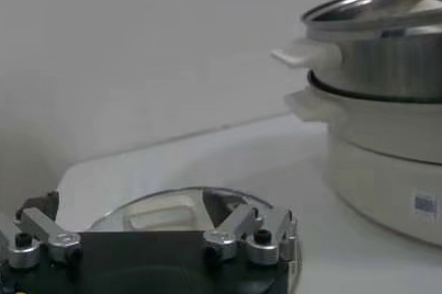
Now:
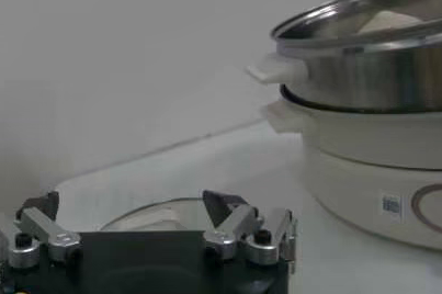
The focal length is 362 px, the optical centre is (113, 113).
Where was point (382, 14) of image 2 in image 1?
[425, 2]
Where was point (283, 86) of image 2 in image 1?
[311, 72]
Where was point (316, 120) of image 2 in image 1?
[346, 109]
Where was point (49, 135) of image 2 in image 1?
[63, 117]
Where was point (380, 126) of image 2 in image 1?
[419, 118]
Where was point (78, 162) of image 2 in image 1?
[90, 146]
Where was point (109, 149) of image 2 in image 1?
[122, 135]
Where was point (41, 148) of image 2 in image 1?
[54, 130]
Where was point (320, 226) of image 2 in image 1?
[342, 223]
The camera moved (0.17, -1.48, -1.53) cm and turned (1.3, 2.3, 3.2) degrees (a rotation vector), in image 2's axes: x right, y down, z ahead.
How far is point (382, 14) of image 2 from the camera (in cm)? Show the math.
In image 1: (425, 2)
Lens distortion: small
Without the rotation = (425, 2) rotated by (-1.3, -2.3, -3.2) degrees = (392, -2)
Shift in y = -2 - 14 = -16 px
Pixels from centre = -2 - 113 = -115 px
Depth = (focal length * move down - pixels from centre * move ahead) / shift = (362 * (-1.48) - (-115) * (-1.53)) / (-16) = (-535.76 - 175.95) / (-16) = -711.71 / (-16) = 44.5 cm
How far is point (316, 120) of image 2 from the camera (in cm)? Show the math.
In image 1: (346, 109)
Lens distortion: small
Without the rotation = (346, 109) rotated by (-1.3, -2.3, -3.2) degrees = (326, 105)
Shift in y = 105 - 120 = -15 px
Pixels from centre = 105 - 113 = -8 px
Depth = (focal length * move down - pixels from centre * move ahead) / shift = (362 * (-1.48) - (-8) * (-1.53)) / (-15) = (-535.76 - 12.24) / (-15) = -548 / (-15) = 36.5 cm
